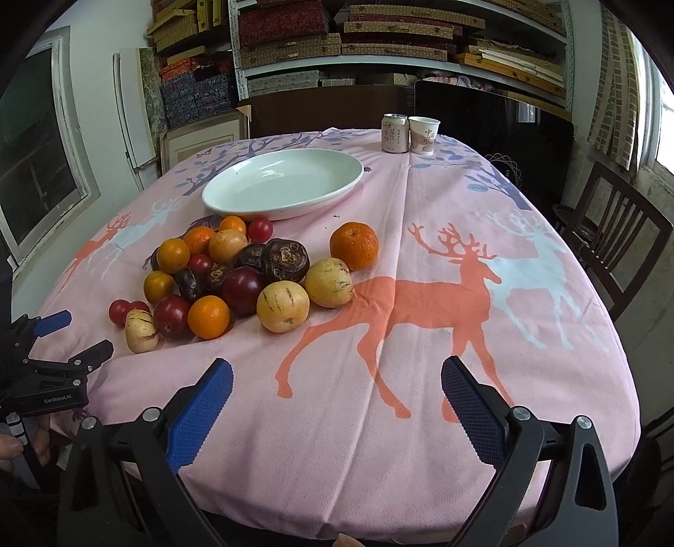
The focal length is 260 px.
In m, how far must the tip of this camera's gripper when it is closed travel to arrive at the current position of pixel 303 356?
0.061

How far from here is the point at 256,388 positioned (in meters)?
0.163

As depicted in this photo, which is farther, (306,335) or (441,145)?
(441,145)

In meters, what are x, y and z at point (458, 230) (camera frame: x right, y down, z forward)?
(0.149, -0.070, 0.293)

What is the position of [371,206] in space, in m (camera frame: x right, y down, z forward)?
(0.045, -0.110, 0.343)

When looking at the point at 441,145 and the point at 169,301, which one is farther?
the point at 441,145

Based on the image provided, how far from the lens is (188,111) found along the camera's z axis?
1.170 m

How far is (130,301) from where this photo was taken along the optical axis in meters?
0.238

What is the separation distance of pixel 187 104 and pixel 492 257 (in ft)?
5.992

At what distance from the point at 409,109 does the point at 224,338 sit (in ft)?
4.448

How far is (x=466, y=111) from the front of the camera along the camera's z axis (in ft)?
3.075

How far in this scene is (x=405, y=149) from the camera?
52.9cm

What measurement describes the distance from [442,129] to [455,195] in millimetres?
984

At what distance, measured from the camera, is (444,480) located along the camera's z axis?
0.357 ft

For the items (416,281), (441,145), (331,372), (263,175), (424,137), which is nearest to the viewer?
(331,372)

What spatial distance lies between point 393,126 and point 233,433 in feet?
1.970

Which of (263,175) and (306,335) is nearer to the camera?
(306,335)

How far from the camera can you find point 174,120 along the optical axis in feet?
3.937

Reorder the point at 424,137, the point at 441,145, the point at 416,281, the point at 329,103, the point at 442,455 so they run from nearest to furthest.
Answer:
the point at 442,455
the point at 416,281
the point at 424,137
the point at 441,145
the point at 329,103

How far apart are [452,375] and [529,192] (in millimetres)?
1547

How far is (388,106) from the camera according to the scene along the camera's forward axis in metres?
1.064

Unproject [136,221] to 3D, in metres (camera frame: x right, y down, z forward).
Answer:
(-0.395, -0.127, 0.381)

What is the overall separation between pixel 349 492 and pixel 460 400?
83 millimetres

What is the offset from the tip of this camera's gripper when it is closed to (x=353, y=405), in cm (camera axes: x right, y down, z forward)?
(0.8, 3.9, 2.3)

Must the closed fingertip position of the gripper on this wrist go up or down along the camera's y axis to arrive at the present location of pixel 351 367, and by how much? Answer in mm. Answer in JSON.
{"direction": "down", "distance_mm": 19}

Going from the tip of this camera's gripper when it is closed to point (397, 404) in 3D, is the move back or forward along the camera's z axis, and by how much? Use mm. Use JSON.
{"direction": "forward", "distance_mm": 21}

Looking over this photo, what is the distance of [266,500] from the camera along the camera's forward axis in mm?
105
